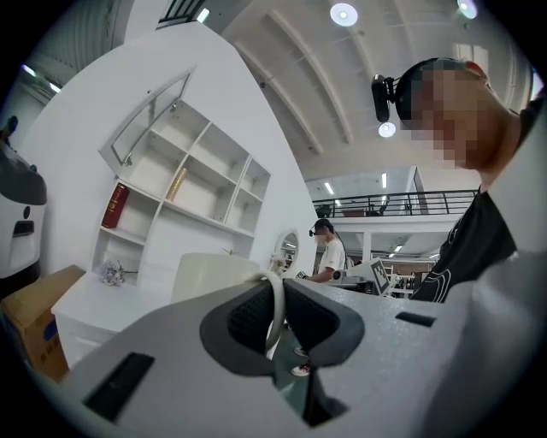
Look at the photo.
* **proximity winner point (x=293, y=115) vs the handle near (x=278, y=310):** handle near (x=278, y=310)
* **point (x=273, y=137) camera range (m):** 1.6
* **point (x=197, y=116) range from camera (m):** 0.7
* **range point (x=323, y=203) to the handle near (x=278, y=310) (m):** 5.6
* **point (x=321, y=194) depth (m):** 5.8
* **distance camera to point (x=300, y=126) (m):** 4.1
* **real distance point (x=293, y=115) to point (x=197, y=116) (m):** 4.3
